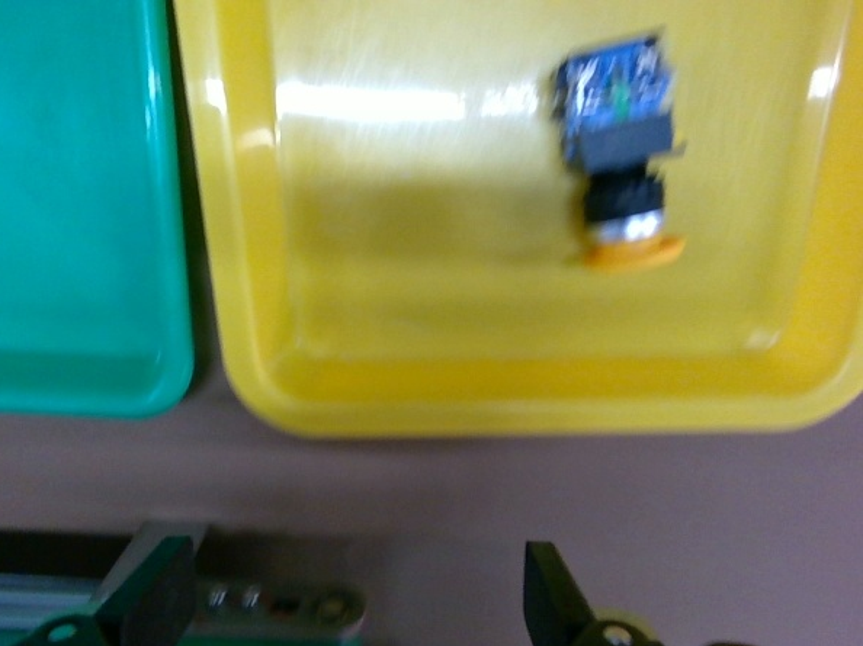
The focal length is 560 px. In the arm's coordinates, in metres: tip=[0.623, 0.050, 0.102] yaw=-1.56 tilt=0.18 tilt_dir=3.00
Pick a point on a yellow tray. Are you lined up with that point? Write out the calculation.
Yellow tray: at (406, 291)
Spot straight below the gripper: (379, 438)
Gap right in the image ≈ 0.012 m
Gap up in the image ≈ 0.058 m
Image right, in the arm's axes = (cos(yaw), sin(yaw)) = (cos(-1.56), sin(-1.56)) = (0.011, -1.000)
Image up, in the arm's axes = (-sin(yaw), cos(yaw)) = (1.000, 0.011)
Move = gap right × image right + gap up × image up = 0.012 × (0.011, -1.000) + 0.058 × (1.000, 0.011) = (0.058, -0.011) m
New position = tip + move = (0.623, 0.050) + (0.058, -0.011) = (0.681, 0.039) m
Distance to move = √(0.058² + (-0.011)²) = 0.059 m
Lined up (within 0.02 m)? 0.059 ≥ 0.02, so no
